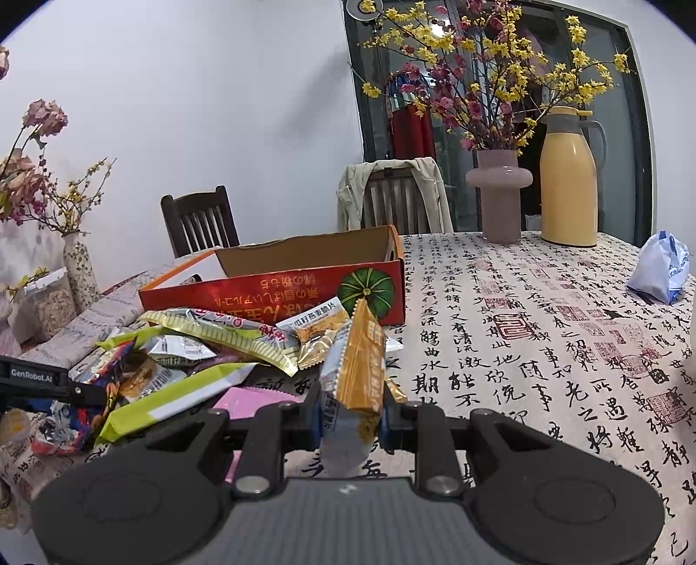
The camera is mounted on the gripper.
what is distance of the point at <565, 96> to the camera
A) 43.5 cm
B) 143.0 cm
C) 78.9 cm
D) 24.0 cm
A
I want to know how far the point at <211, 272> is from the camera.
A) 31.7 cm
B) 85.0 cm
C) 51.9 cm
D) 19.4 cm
C
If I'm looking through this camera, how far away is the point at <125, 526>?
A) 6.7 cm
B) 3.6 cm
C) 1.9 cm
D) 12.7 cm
B
